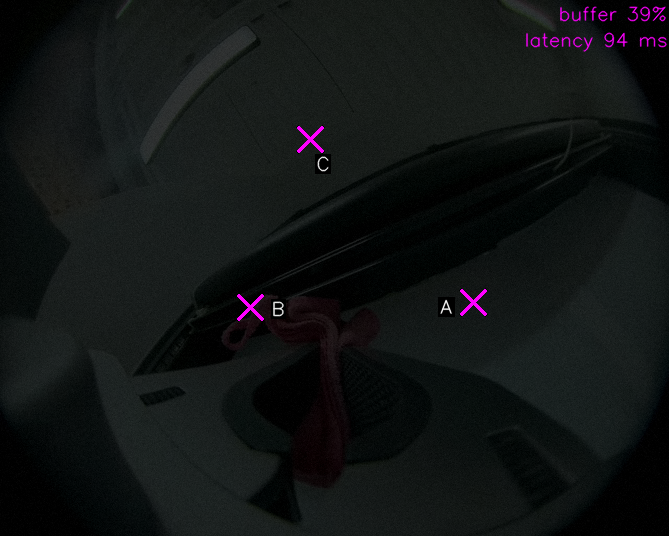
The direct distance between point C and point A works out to 1.27 m.
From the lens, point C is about 0.93 m away.
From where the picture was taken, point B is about 0.14 m away.
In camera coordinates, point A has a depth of 0.11 m.
